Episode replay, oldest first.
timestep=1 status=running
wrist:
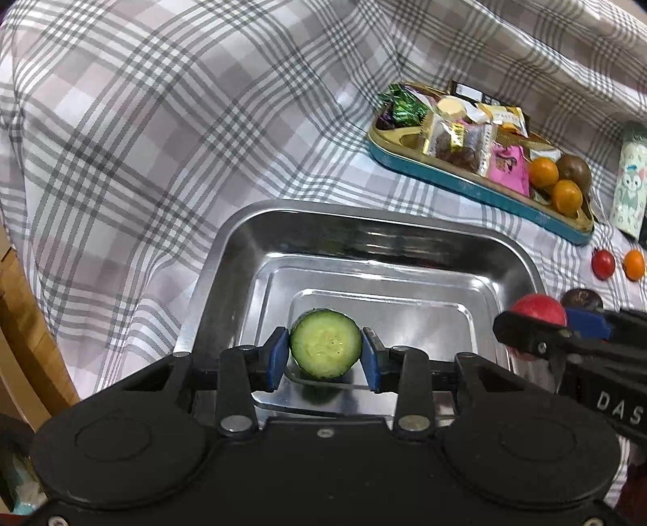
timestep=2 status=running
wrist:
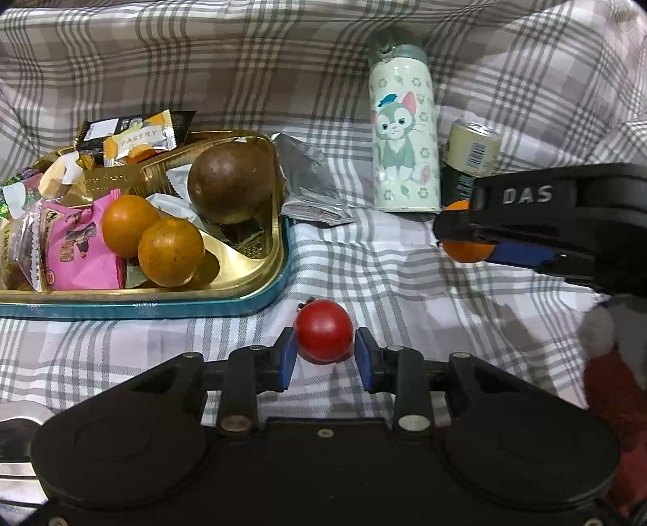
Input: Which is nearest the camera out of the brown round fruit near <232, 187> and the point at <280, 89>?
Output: The brown round fruit near <232, 187>
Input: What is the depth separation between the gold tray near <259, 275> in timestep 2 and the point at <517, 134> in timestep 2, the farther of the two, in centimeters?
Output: About 10 cm
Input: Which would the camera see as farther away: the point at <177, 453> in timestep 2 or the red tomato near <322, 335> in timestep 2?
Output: The red tomato near <322, 335> in timestep 2
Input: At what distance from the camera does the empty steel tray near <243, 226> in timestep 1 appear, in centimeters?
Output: About 21 cm
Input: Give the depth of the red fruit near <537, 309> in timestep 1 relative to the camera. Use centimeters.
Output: About 13 cm
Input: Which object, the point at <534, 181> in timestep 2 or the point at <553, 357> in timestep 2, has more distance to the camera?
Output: The point at <553, 357> in timestep 2
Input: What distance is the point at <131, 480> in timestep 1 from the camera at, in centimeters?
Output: About 4 cm
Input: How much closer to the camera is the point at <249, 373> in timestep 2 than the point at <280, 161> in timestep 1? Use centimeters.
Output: 20 cm
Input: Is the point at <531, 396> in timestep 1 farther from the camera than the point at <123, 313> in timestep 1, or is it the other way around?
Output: The point at <123, 313> in timestep 1
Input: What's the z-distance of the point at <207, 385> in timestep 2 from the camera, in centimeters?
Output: About 9 cm
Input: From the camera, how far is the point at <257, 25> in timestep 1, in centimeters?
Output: About 21 cm
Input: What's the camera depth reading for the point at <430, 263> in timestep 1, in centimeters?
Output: About 24 cm
